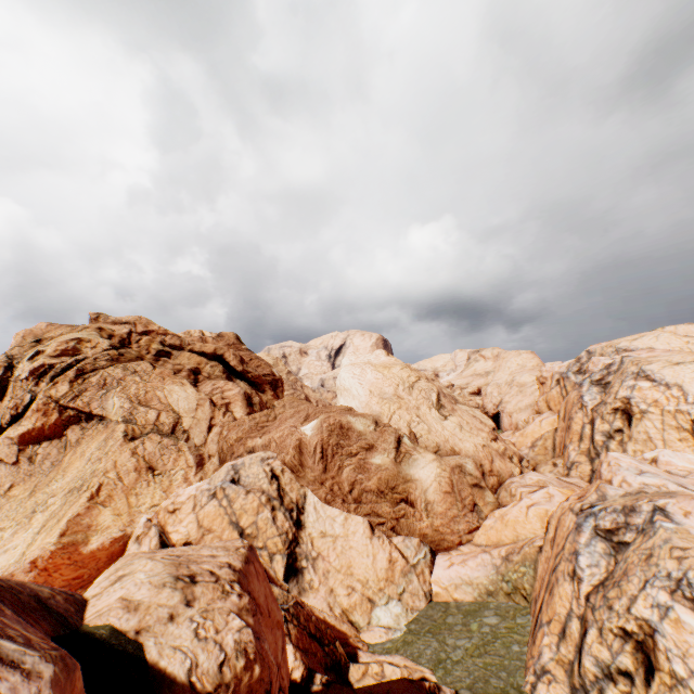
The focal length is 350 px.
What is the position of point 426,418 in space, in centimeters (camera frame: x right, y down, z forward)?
(839, 748, 3653)

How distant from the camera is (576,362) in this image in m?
52.9

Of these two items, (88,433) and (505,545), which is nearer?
(505,545)

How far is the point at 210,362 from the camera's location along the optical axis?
146 ft

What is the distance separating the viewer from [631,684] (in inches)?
461

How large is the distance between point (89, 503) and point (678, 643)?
113 feet

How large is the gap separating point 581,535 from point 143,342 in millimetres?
43971

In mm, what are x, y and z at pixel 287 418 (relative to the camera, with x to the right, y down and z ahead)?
(-5690, 6838, 33406)

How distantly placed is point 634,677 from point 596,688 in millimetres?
1630

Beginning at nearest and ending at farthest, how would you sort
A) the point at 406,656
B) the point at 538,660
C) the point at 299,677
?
the point at 299,677, the point at 538,660, the point at 406,656

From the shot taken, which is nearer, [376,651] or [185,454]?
[376,651]

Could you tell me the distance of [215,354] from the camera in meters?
45.3

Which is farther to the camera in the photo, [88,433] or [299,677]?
[88,433]

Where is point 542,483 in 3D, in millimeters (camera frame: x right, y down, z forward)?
(17230, 11980, 30547)

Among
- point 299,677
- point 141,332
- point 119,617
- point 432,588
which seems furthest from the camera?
point 141,332

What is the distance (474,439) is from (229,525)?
2457 cm

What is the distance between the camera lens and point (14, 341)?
35.3 m

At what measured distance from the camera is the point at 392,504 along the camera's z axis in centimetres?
2773

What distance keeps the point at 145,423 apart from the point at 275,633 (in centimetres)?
2969

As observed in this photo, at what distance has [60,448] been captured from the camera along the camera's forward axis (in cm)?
3081

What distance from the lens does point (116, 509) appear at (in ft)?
90.6

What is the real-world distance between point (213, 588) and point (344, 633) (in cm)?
1731

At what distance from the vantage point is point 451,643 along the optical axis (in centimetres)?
1892
